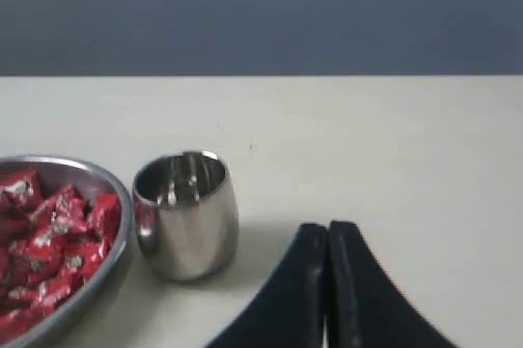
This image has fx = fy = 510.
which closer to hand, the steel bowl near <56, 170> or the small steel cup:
small steel cup
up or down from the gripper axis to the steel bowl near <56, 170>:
down
